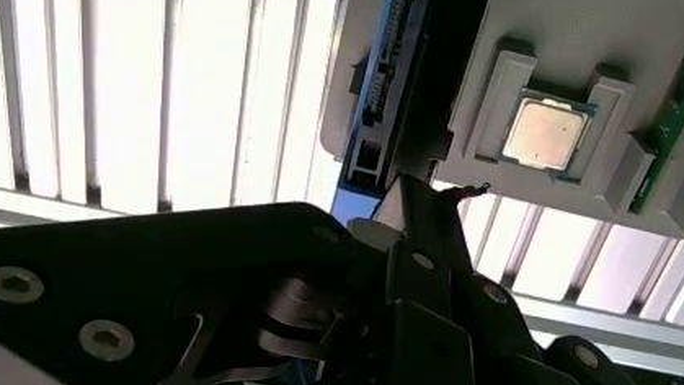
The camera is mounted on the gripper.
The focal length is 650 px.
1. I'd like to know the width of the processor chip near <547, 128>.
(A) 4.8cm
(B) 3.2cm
(B) 3.2cm
